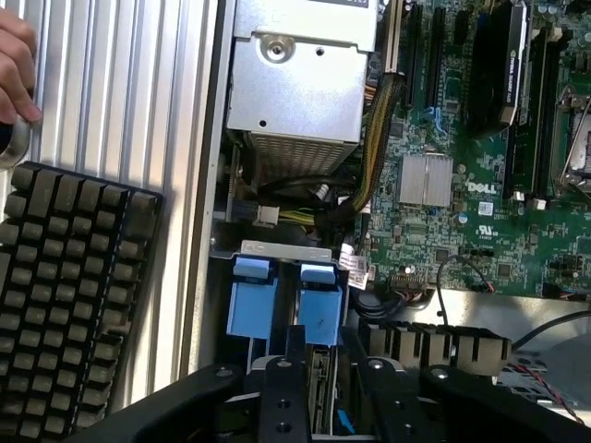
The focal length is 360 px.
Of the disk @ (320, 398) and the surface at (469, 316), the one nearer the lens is the disk @ (320, 398).
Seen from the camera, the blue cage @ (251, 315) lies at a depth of 17.8 centimetres.
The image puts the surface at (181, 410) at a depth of 8.7 centimetres.
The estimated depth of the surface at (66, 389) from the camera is 29.8 centimetres.
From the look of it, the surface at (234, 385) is 9.9 centimetres from the camera.
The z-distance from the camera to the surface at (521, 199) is 30.4 centimetres.
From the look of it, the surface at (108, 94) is 33.6 centimetres from the camera.
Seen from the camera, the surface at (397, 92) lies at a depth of 24.1 centimetres.
